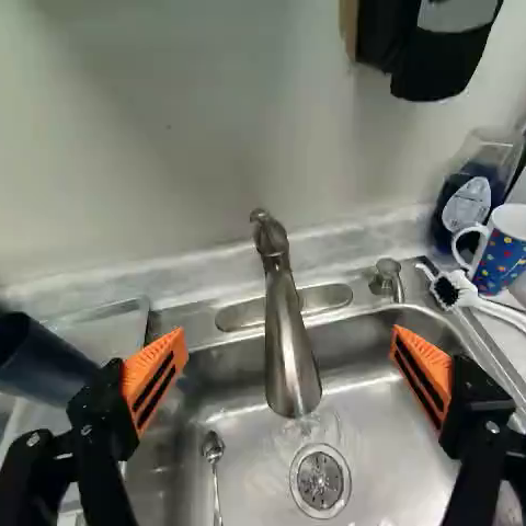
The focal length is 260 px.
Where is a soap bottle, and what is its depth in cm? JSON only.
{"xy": [470, 207], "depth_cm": 43.3}
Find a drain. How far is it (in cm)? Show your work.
Location: (320, 480)
Edges: (290, 481), (350, 481)
Apparent span = 350 - 290 = 60 px
Real span ~ 11.1 cm
Depth = focal length * real span / apparent span = 260 * 11.1 / 60 = 48.1 cm
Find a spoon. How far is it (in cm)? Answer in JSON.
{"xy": [213, 449], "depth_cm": 52.6}
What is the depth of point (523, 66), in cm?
36.5
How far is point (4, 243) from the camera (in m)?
0.416
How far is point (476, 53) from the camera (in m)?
0.257
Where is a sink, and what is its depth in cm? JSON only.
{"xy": [380, 439], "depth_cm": 52.2}
